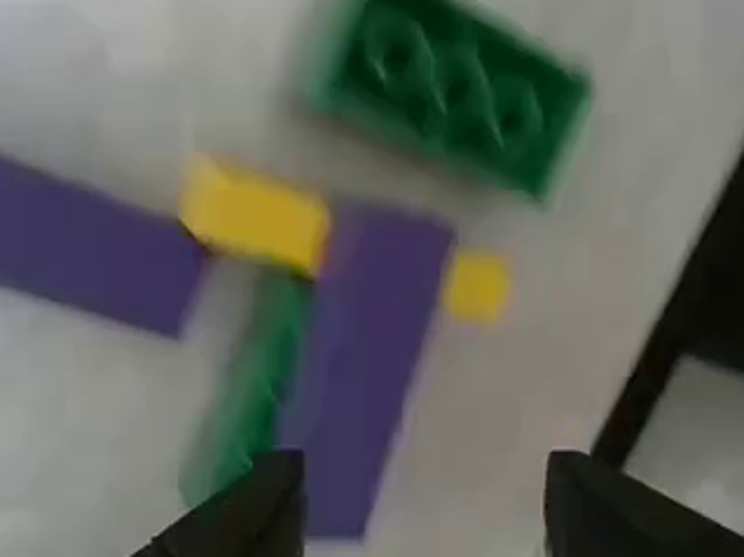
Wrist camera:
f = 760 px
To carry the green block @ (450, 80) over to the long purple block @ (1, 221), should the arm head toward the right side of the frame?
no
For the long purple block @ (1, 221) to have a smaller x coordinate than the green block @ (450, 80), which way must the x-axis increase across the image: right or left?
right
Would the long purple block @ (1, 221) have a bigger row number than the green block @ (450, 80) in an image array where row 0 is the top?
yes
